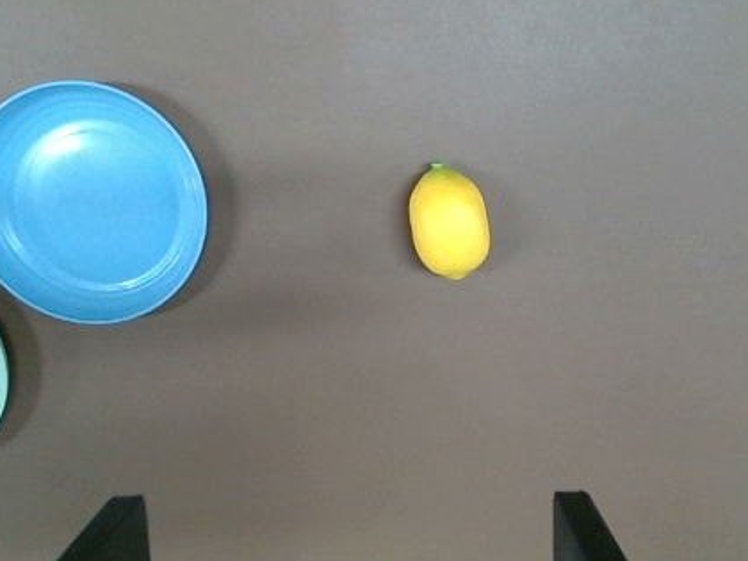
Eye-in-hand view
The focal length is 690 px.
For the fingers to line up with the lemon, the hand should shift 52 mm right.
Along the camera's viewing axis, the lemon is 520 mm out.
To bring the jaws onto the lemon vertically in the wrist view, the gripper should travel 54 mm up.
